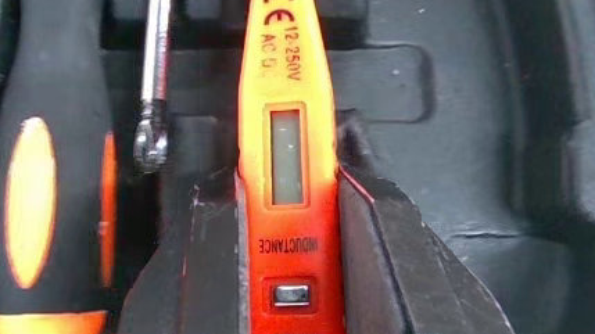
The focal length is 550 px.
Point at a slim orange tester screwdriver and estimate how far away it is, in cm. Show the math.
Position in the image: (286, 169)
Edge pixels: (238, 135), (334, 131)
Apparent size = √((334 - 238)² + (135 - 131)²) = 96 px
Actual size ≈ 1.6 cm
Distance from the camera = focal length × actual size / apparent size = 550 × 1.6 / 96 = 9.2 cm
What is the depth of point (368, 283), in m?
0.073
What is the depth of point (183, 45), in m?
0.122
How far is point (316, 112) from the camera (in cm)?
9.3
